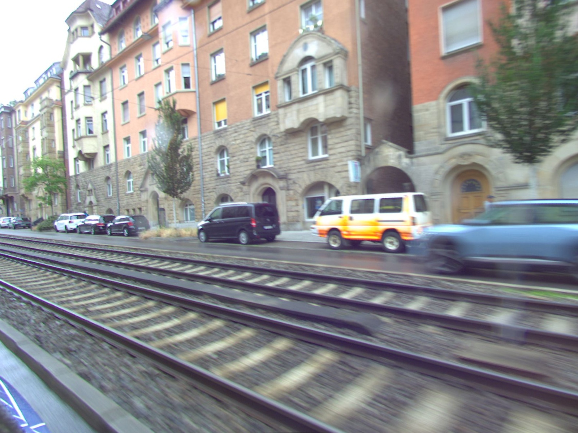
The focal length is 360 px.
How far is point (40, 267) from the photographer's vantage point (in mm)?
11191

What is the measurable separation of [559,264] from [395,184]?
1488 centimetres

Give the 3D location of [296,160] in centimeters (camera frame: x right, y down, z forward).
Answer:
(40, -307, 2041)

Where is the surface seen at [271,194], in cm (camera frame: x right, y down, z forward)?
(-107, -135, 2255)

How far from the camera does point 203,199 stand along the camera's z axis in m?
26.3

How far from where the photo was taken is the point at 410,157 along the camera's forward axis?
16.1 m

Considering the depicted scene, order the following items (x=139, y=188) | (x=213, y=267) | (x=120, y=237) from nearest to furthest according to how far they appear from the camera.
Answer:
(x=213, y=267)
(x=120, y=237)
(x=139, y=188)

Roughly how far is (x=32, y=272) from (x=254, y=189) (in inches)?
537

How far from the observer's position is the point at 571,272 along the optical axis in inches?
254

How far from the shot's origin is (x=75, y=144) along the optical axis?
43264mm

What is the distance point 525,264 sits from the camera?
268 inches

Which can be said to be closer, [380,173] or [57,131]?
[380,173]

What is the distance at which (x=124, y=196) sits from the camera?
34682 millimetres

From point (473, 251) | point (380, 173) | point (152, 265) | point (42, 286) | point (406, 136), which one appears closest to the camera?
point (473, 251)

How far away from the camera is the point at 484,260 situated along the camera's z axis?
7.28 m

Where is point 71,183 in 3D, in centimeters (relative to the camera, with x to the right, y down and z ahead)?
(-2605, -385, 4365)

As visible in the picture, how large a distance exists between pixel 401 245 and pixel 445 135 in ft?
20.2

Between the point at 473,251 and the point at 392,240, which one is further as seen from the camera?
the point at 392,240

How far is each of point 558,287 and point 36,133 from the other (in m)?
63.2

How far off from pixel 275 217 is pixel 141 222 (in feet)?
41.7

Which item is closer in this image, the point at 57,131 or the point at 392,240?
the point at 392,240

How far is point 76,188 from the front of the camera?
43.0 m

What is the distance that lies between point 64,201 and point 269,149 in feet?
120
